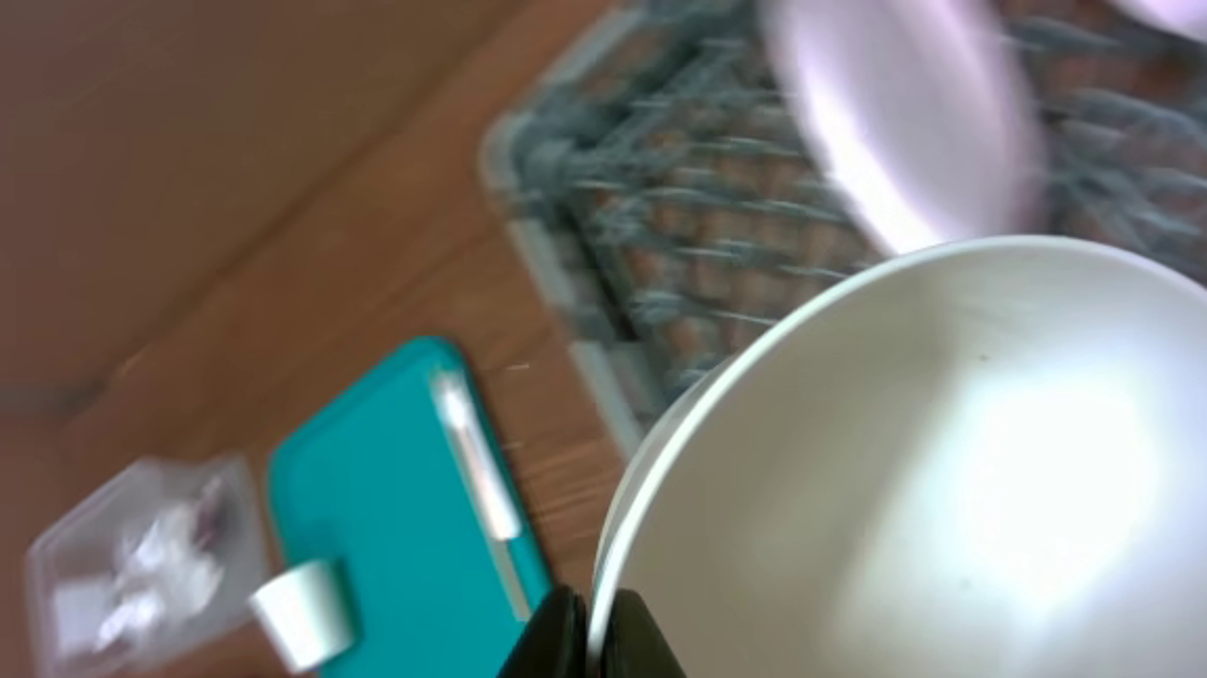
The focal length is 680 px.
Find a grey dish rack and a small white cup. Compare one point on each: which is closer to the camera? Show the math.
Grey dish rack: pixel (683, 229), depth: about 50.0 cm
Small white cup: pixel (299, 607), depth: about 64.2 cm
Compare the depths: 50.0 < 64.2
Answer: grey dish rack
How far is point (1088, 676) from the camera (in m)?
0.133
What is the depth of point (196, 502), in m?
0.783
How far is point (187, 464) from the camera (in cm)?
85.0
